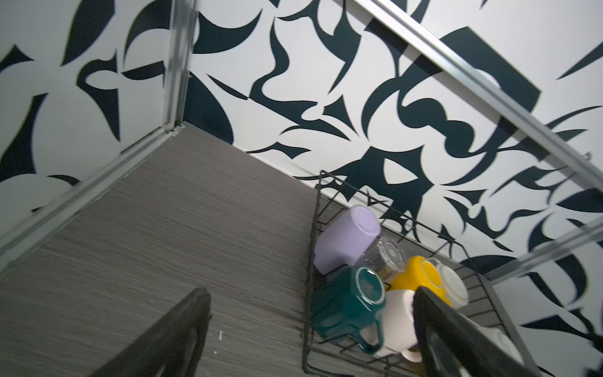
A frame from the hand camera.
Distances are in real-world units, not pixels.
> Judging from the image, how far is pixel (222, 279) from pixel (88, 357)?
Roughly 5.9 inches.
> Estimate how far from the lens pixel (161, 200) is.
Roughly 14.6 inches.
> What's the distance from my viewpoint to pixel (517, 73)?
Roughly 17.3 inches.
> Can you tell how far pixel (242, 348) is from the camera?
Roughly 11.5 inches.
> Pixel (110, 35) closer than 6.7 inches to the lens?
No.
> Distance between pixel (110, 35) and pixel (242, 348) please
Roughly 18.2 inches.
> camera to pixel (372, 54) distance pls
Roughly 17.6 inches.
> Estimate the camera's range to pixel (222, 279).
Roughly 13.2 inches.
